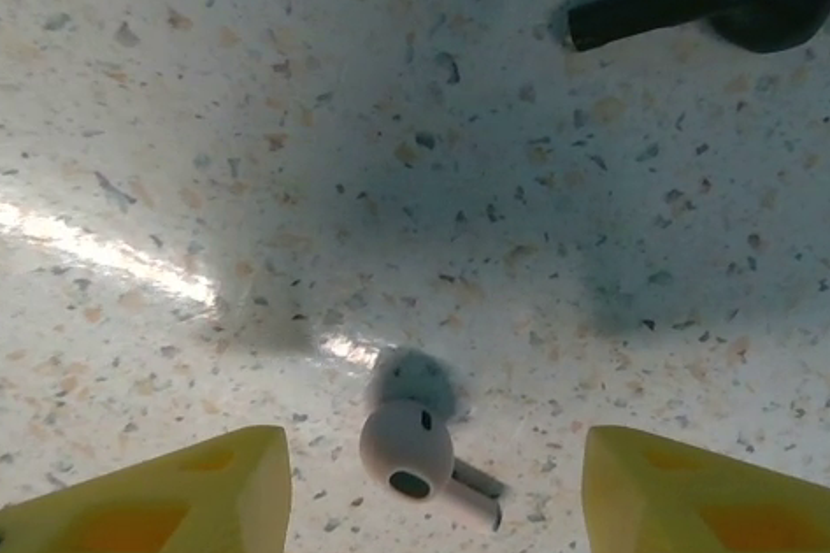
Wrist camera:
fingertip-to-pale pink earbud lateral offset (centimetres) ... left 0.4
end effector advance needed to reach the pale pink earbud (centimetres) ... 0.8
